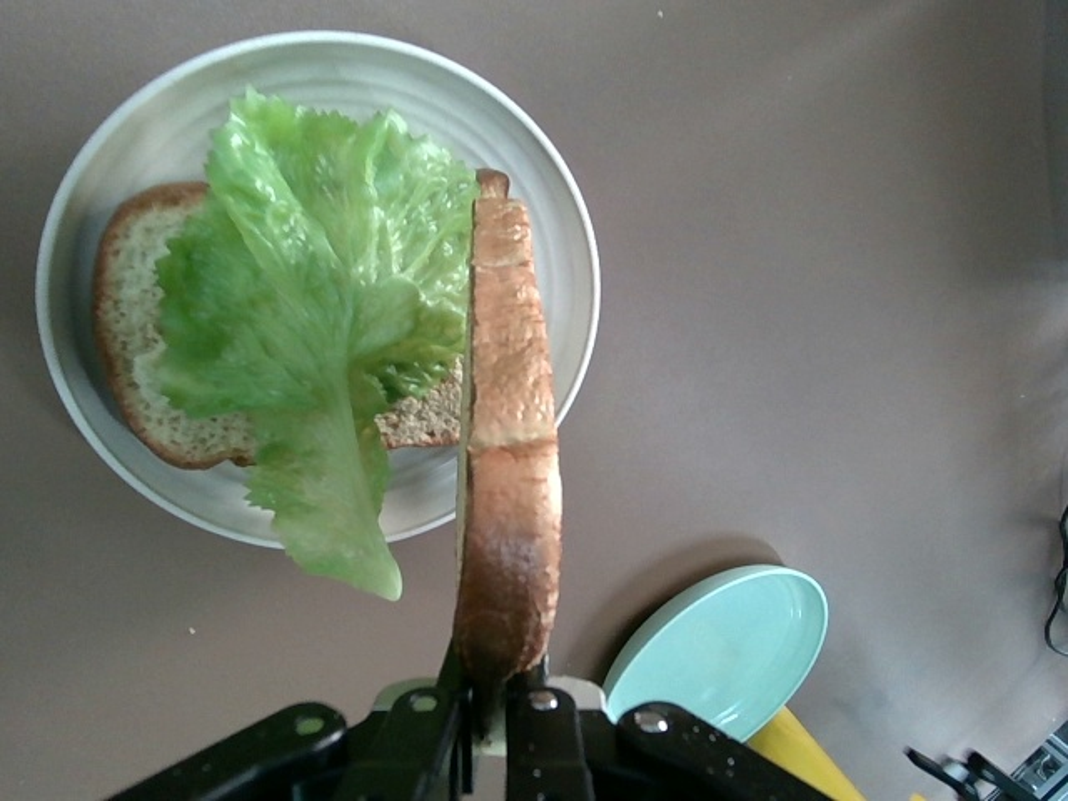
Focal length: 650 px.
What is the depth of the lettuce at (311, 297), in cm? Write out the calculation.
True size: about 13.1 cm
Endpoints: (259, 505), (356, 123)
Size in the image = sqrt((356 - 259)^2 + (505 - 123)^2) = 394 px
Depth = focal length * true size / size in the image = 650 * 13.1 / 394 = 21.6 cm
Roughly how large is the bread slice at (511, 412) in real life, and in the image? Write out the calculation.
True size: about 11.0 cm
Endpoints: (504, 680), (518, 201)
Size in the image = sqrt((518 - 504)^2 + (680 - 201)^2) = 479 px
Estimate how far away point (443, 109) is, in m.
0.228
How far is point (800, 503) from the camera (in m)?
0.449
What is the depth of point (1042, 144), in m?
0.390
